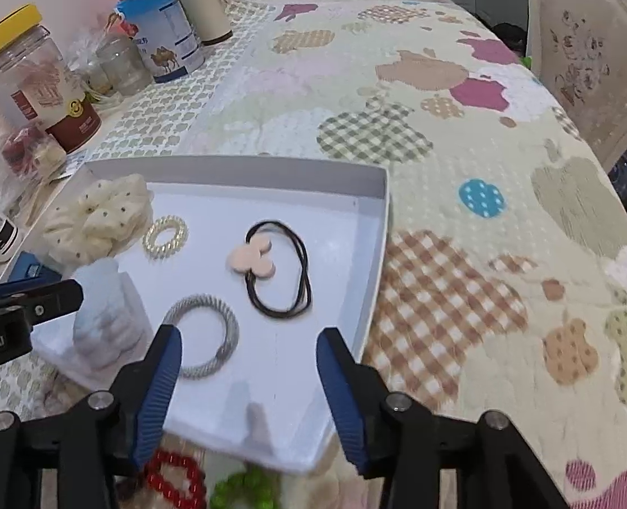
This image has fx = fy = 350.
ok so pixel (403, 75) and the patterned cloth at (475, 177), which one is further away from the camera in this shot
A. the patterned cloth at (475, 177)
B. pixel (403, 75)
B. pixel (403, 75)
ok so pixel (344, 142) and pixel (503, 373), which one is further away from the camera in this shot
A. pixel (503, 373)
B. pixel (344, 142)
B. pixel (344, 142)
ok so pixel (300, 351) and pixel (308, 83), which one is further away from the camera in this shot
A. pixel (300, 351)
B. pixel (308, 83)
B. pixel (308, 83)
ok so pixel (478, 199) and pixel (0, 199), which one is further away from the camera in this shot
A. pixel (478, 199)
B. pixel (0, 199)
B. pixel (0, 199)
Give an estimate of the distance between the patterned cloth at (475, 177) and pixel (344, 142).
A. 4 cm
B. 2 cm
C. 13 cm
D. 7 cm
C. 13 cm
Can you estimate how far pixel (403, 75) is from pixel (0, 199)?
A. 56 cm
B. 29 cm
A. 56 cm
